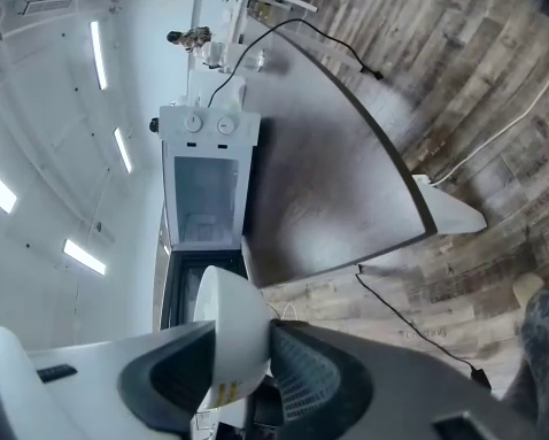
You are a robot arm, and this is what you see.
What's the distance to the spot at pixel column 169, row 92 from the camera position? 2.98m
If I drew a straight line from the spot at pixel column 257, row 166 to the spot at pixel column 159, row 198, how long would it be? 5.00m
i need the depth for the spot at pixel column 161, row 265 3.58m
